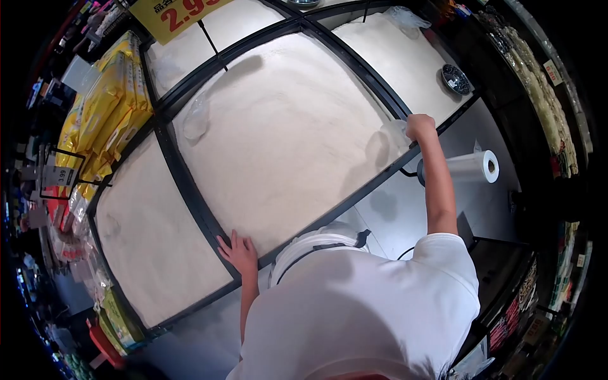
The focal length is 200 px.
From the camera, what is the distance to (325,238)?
1.602 ft

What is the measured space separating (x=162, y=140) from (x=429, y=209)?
945mm

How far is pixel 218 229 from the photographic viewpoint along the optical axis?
617 millimetres

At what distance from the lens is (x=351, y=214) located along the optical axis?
1.456 meters

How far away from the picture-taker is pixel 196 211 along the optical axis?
24.28 inches

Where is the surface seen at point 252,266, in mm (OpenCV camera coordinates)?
(-154, 214, 567)

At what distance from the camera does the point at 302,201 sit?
2.213ft

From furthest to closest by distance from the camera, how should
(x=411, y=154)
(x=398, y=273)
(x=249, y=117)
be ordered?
(x=249, y=117) > (x=411, y=154) > (x=398, y=273)

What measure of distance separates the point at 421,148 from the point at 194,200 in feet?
2.336

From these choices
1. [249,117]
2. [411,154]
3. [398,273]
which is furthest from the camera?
[249,117]

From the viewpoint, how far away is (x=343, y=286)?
0.217 metres

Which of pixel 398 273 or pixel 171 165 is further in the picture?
pixel 171 165

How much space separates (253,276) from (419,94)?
1155 millimetres

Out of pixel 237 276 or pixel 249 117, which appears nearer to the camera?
pixel 237 276

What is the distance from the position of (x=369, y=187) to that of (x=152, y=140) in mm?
971

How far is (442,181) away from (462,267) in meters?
0.239

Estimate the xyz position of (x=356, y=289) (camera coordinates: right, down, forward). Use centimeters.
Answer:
(6.4, 10.8, 20.6)

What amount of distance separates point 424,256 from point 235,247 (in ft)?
1.757

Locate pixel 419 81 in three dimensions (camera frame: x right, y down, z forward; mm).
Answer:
(653, -649, 802)

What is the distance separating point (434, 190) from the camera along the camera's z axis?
1.143 feet

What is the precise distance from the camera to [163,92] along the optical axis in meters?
0.719

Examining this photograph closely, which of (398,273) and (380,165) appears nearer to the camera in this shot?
(398,273)

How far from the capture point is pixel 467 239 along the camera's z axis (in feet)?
5.523
